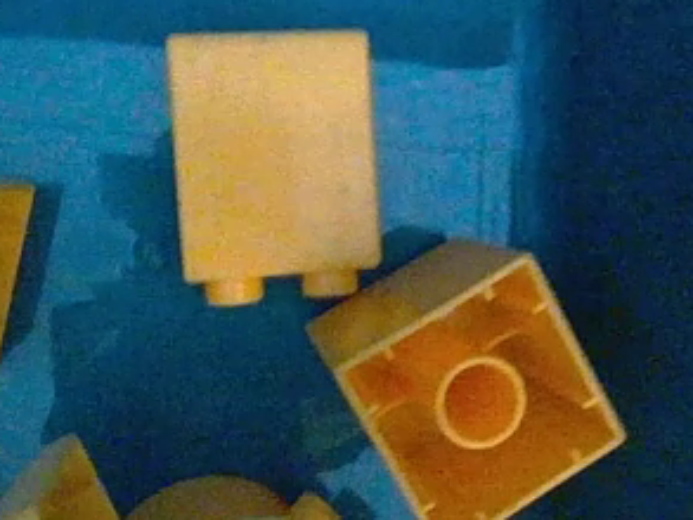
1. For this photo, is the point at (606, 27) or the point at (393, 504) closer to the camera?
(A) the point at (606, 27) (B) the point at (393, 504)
(A) the point at (606, 27)
